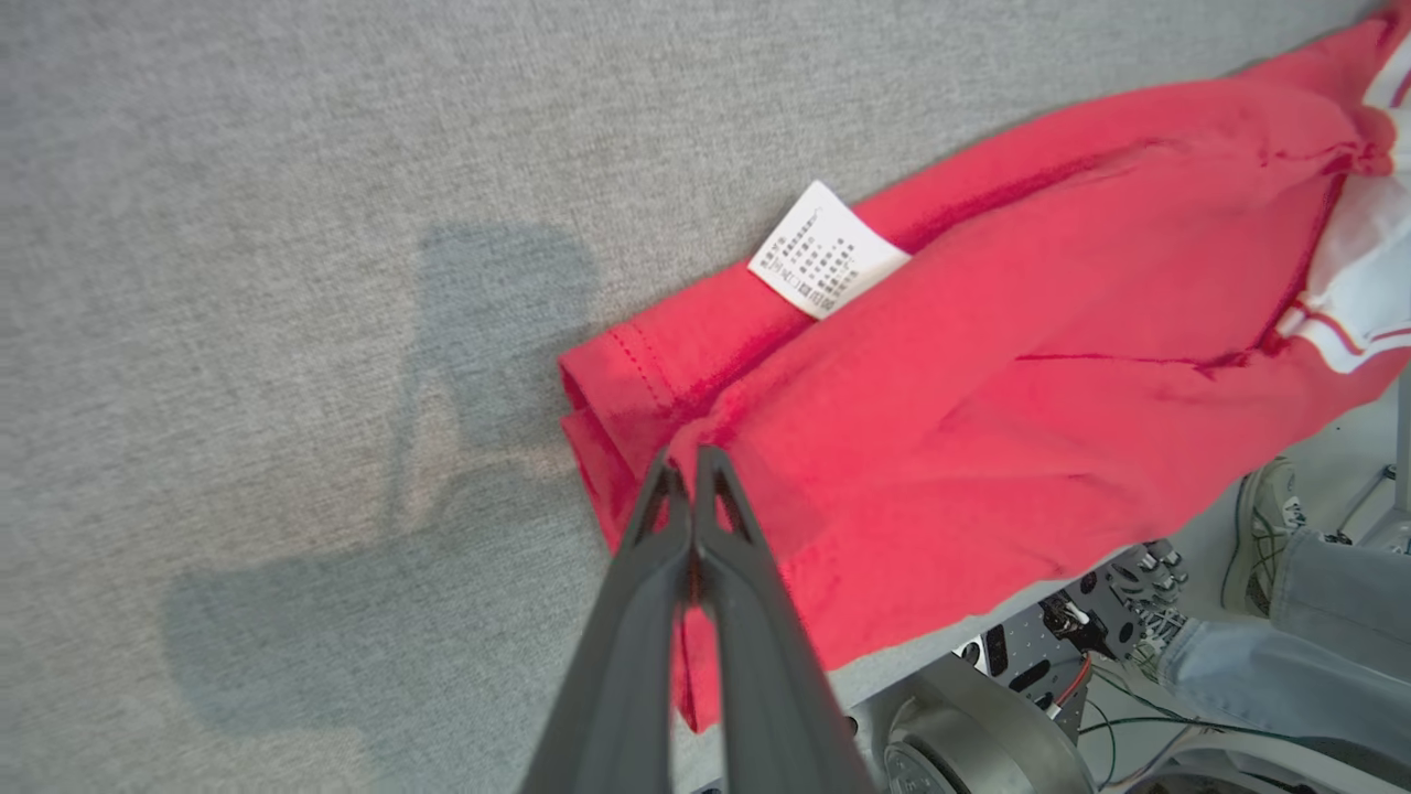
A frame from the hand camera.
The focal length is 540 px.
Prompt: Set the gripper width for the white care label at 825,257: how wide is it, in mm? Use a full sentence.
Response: Edge to edge, the white care label at 825,257 spans 29 mm.

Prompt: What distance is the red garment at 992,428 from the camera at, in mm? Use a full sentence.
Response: From the lens, the red garment at 992,428 is about 163 mm away.

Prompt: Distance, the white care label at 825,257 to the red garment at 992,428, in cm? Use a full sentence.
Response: As the crow flies, the white care label at 825,257 to the red garment at 992,428 is 7.5 cm.

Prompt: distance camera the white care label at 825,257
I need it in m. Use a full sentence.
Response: The camera sees the white care label at 825,257 at a depth of 0.141 m.

